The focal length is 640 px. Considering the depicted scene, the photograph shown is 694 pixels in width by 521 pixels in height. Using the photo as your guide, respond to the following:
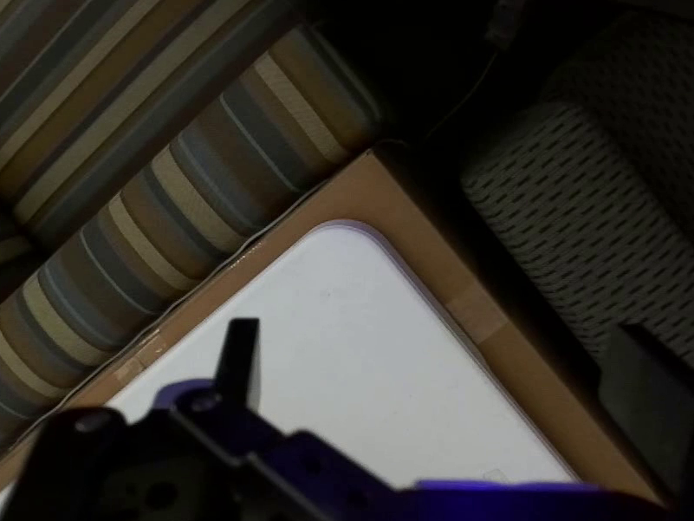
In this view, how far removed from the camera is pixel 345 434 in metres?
0.58

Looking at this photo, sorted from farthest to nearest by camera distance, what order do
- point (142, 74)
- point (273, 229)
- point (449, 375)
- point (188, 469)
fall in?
point (142, 74), point (273, 229), point (449, 375), point (188, 469)

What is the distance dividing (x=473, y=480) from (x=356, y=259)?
0.724ft

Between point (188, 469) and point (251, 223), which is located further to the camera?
point (251, 223)

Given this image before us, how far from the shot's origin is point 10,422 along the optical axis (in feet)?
2.31

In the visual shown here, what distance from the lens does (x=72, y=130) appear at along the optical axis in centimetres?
78.8

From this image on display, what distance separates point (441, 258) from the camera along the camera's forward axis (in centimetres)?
56.1

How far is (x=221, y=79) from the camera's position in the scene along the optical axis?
73.4cm

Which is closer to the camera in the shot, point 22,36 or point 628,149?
point 628,149

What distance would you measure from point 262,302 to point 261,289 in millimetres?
11

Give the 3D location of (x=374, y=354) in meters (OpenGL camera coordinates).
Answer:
(0.024, -0.083, -0.559)

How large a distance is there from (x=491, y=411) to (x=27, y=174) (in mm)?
658

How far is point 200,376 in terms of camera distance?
1.939 ft

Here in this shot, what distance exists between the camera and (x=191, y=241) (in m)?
0.62

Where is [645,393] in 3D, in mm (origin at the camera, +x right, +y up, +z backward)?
(66, -30, -144)

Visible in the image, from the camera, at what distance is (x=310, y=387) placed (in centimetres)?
57.6

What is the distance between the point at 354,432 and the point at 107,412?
0.49m

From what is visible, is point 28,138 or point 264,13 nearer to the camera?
point 264,13

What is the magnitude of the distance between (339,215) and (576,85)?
12.74 inches

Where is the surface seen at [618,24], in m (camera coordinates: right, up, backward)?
(0.290, 0.253, -0.701)

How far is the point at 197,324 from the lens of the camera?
0.59m

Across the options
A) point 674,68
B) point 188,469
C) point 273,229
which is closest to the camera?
point 188,469

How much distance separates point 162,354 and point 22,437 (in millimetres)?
250
